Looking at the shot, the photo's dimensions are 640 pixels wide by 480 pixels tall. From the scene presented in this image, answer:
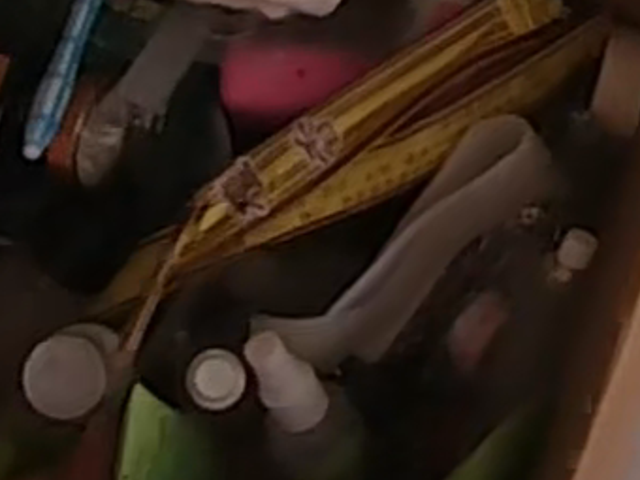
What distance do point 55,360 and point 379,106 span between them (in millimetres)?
156

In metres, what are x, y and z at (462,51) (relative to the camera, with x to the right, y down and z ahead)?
(0.056, -0.075, 0.522)

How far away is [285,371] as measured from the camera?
497mm

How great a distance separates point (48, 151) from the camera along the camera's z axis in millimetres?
511

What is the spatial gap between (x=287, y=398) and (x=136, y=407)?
0.232 feet

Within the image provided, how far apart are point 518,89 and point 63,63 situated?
0.18 metres

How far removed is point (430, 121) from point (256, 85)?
0.237ft

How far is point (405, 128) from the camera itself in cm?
52.2

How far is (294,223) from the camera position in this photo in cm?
52.4

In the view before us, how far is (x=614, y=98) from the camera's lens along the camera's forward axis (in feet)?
1.76

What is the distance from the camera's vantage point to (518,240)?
560 millimetres

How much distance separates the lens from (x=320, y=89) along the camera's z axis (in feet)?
1.76

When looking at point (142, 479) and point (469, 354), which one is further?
point (469, 354)

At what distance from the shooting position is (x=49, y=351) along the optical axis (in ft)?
1.64

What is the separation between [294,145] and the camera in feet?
1.69

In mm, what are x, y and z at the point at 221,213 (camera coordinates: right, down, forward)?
(-38, -10, 518)

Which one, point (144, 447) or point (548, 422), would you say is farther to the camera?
point (548, 422)

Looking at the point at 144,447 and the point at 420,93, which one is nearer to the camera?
the point at 144,447

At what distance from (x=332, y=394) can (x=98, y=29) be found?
174 mm

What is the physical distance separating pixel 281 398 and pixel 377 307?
0.05 metres

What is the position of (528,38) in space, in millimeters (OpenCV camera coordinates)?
(83, -81, 527)
